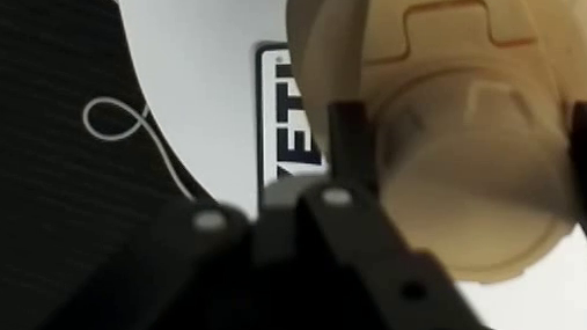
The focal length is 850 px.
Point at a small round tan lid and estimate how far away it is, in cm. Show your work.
Location: (472, 211)
Opposite edges: (410, 90), (540, 257)
Span in the image = sqrt((540 - 410)**2 + (257 - 90)**2) = 212 px
Physical span ~ 4.1 cm
Distance from the camera = focal length * physical span / span in the image = 850 * 4.1 / 212 = 16.4 cm
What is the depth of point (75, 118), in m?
1.339
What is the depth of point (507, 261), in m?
0.164
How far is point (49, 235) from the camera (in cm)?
142.2
